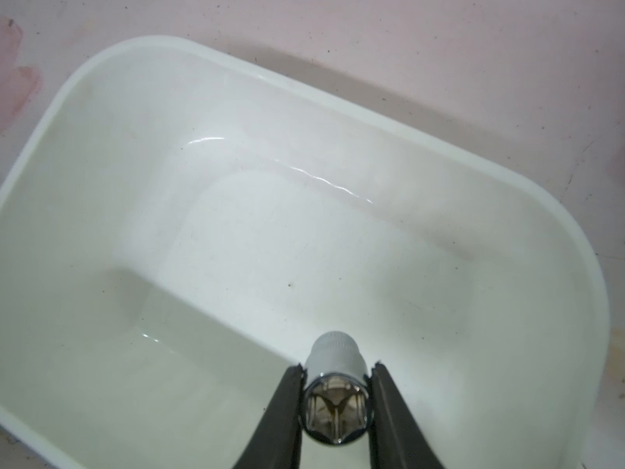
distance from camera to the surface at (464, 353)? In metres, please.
About 0.142 metres
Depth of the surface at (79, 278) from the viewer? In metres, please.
About 0.159 metres
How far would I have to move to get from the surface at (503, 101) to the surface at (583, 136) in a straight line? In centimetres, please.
About 5.3 centimetres
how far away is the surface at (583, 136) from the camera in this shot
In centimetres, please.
About 15.2 centimetres
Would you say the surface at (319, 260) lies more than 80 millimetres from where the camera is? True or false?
True
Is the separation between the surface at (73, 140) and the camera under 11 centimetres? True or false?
False
